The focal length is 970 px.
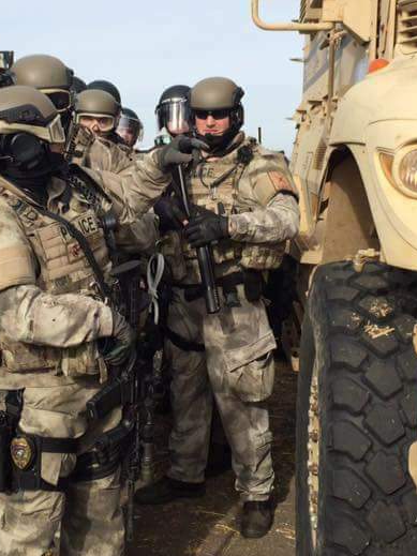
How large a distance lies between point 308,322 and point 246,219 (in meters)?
0.83

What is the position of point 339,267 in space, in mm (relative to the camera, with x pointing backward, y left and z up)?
(-3191, -429, 36)

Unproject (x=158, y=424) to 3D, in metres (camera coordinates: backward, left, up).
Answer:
(-5.93, 0.31, -0.89)

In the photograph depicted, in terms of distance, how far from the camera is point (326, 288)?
3.12m

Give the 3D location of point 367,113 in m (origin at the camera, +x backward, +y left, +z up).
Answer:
(-2.91, -0.48, 0.50)

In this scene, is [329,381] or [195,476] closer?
[329,381]

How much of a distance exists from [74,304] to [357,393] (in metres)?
0.88

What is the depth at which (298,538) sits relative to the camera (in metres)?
3.47

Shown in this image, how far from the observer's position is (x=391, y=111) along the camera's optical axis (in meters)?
2.71

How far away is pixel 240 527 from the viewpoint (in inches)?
171

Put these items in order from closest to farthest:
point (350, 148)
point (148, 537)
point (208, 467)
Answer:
point (350, 148)
point (148, 537)
point (208, 467)

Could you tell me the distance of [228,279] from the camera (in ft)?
14.5

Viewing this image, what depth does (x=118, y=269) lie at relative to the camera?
3217mm

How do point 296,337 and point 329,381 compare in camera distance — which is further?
point 296,337

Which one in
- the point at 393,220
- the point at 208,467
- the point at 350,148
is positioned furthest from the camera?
the point at 208,467

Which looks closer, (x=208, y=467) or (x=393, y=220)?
(x=393, y=220)

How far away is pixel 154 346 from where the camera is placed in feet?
14.2

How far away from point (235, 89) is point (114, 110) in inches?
73.5

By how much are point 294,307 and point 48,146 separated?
99.7 inches

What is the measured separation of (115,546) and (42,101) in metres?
1.49

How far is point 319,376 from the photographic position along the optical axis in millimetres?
3046

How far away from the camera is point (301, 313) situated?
5.18 meters

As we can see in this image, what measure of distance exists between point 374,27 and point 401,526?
89.1 inches
